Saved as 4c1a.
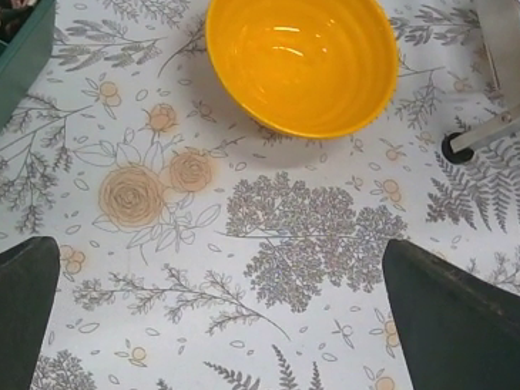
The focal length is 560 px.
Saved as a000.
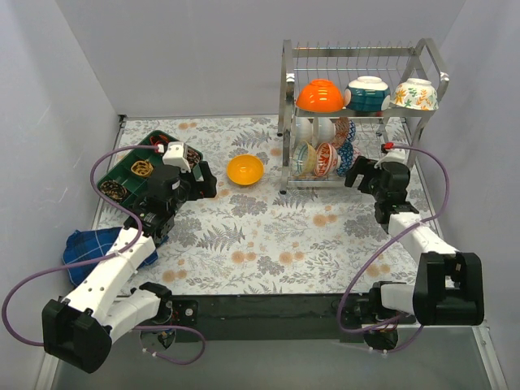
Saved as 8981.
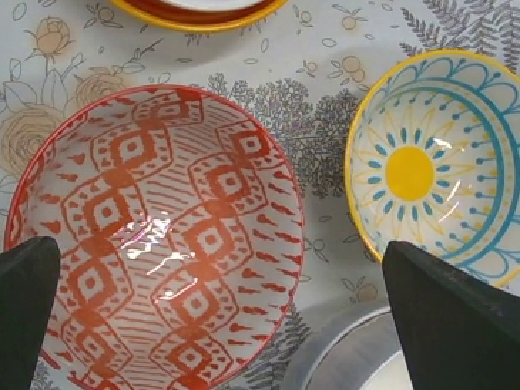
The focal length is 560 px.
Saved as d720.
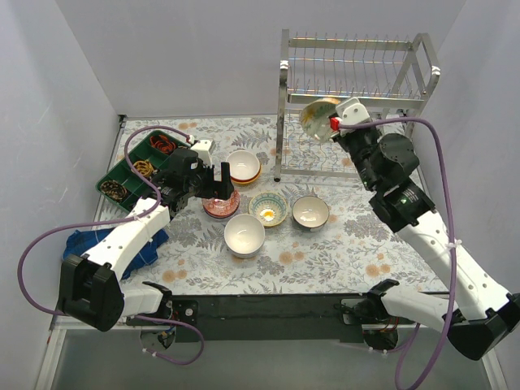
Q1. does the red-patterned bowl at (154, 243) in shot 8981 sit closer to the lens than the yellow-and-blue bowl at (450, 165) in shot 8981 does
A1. Yes

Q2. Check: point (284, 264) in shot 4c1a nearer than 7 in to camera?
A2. No

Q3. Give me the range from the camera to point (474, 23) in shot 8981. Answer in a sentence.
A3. That's 13.7 in.

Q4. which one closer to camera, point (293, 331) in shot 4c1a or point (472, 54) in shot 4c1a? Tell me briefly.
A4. Going with point (293, 331) in shot 4c1a.

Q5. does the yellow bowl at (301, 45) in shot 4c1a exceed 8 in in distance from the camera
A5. Yes

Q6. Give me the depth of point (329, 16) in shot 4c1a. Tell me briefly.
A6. Around 15.0 in.

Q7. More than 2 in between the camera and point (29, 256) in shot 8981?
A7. Yes

